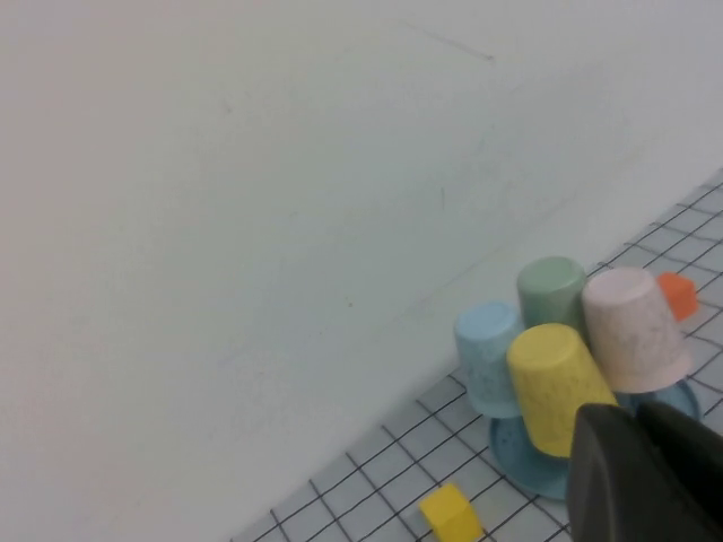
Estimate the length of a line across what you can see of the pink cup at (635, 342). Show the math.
Actual size ≈ 10.8 cm
Edge pixels: (605, 272), (656, 389)
Size in pixels = sqrt((656 - 605)^2 + (389 - 272)^2) = 128 px
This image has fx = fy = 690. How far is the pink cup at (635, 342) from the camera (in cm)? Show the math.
Depth = focal length * actual size / size in pixels = 690 * 10.8 / 128 = 58.2 cm
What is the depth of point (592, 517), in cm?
10.3
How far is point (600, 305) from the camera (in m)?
0.572
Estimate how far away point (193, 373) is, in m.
0.665
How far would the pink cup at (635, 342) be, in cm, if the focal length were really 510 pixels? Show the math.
Depth = focal length * actual size / size in pixels = 510 * 10.8 / 128 = 43.0 cm
